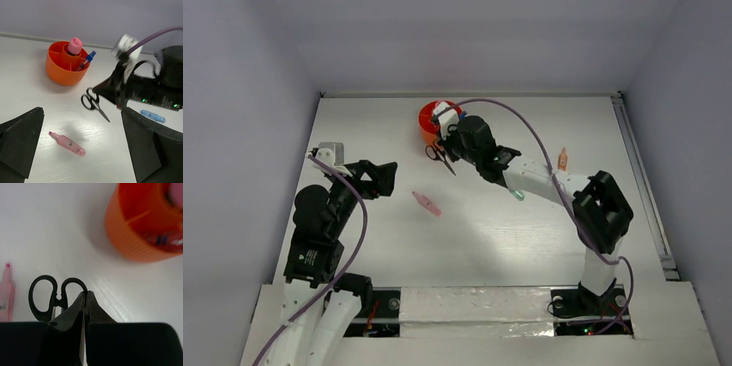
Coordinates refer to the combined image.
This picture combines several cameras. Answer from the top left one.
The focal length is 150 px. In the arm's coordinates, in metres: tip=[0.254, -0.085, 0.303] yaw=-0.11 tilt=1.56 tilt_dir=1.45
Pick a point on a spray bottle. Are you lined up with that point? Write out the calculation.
Spray bottle: at (89, 59)
Spot straight below the gripper: (43, 169)
Gap right in the picture ≈ 0.081 m
Gap up in the picture ≈ 0.326 m
Picture right, in the arm's axes = (cos(yaw), sin(yaw)) = (cos(-0.11), sin(-0.11)) = (0.994, -0.110)
Picture up, in the arm's axes = (-sin(yaw), cos(yaw)) = (0.110, 0.994)
Move = gap right × picture right + gap up × picture up = 0.081 × (0.994, -0.110) + 0.326 × (0.110, 0.994) = (0.116, 0.315) m
Target = tip + move = (0.254, -0.085) + (0.116, 0.315) = (0.370, 0.230) m
Distance to move = √(0.116² + 0.315²) = 0.336 m
Lined up (within 0.02 m)? 0.336 ≥ 0.02, so no
